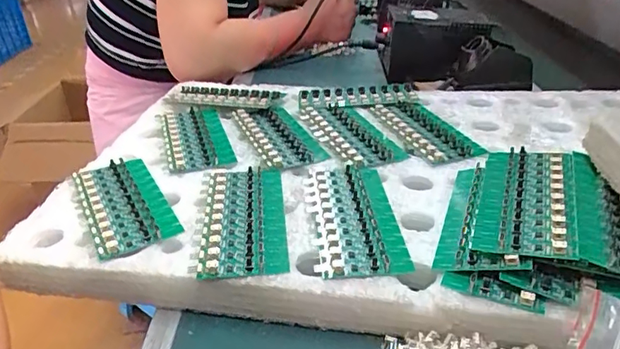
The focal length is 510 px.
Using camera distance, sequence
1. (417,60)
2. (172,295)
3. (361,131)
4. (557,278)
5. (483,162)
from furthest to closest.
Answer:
(417,60) > (361,131) > (483,162) > (172,295) > (557,278)

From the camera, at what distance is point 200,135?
52.0 cm

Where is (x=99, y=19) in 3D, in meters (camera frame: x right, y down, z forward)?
(-0.388, -0.286, 0.933)

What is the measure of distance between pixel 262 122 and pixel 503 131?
25.5 centimetres

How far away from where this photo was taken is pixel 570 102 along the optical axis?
579 millimetres

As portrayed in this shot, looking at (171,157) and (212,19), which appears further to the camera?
(212,19)

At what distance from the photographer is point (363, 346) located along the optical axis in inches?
13.01

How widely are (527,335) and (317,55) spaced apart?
2.060 feet

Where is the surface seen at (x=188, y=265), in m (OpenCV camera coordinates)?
(-0.083, 0.062, 0.346)

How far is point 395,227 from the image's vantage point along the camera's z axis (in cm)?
38.0

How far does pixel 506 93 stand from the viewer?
1.994ft

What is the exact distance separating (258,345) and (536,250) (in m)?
0.190

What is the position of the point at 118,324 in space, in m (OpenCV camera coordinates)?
(-0.509, 0.400, 1.350)

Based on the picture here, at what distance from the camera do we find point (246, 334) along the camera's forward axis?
0.346 meters

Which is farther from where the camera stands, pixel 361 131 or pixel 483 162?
pixel 361 131

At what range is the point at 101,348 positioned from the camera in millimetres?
1294

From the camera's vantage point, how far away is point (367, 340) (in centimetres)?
33.5

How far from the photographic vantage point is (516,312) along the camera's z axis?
30.8 cm

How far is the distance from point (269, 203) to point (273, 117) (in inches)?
6.48

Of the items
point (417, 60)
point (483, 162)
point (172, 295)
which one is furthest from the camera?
point (417, 60)

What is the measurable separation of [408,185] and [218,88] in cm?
28.9

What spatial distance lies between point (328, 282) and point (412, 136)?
223 mm

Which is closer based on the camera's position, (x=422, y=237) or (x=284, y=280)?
(x=284, y=280)
